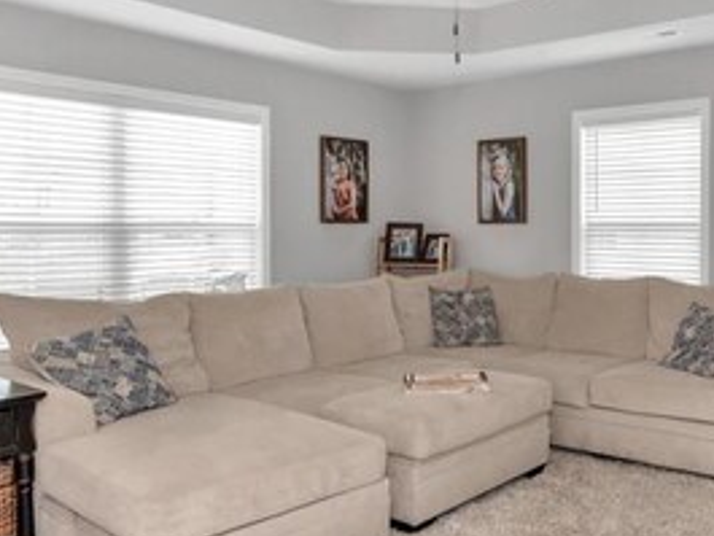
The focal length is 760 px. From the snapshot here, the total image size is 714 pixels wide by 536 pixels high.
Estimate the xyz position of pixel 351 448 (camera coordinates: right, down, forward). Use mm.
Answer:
(1, 685, 2945)

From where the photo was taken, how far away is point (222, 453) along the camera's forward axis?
2798 millimetres

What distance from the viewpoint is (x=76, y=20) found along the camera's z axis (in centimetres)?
462

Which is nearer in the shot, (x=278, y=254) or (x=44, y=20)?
(x=44, y=20)

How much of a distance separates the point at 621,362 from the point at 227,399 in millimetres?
2290

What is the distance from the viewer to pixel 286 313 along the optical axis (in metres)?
4.40

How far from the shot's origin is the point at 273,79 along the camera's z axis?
5.48 m

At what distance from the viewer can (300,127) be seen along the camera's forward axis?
566 centimetres

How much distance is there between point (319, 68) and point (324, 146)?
22.1 inches

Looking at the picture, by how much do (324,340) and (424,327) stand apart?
79cm

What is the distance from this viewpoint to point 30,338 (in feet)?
11.5

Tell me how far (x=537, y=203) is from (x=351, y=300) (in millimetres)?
1725

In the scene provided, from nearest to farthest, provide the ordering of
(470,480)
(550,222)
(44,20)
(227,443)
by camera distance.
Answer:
1. (227,443)
2. (470,480)
3. (44,20)
4. (550,222)

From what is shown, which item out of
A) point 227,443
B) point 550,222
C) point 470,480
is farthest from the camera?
point 550,222

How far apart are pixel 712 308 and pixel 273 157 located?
312 cm

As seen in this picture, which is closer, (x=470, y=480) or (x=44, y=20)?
(x=470, y=480)

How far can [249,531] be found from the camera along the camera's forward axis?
2.67 meters

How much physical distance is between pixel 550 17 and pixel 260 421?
305 cm

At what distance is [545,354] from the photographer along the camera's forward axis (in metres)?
4.72

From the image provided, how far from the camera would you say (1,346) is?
4461mm

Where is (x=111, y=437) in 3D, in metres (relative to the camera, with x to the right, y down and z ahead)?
(-0.86, 0.63, 3.05)

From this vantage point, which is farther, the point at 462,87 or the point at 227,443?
the point at 462,87

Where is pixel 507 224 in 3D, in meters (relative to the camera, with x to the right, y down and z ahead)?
(1.18, -0.33, 5.73)
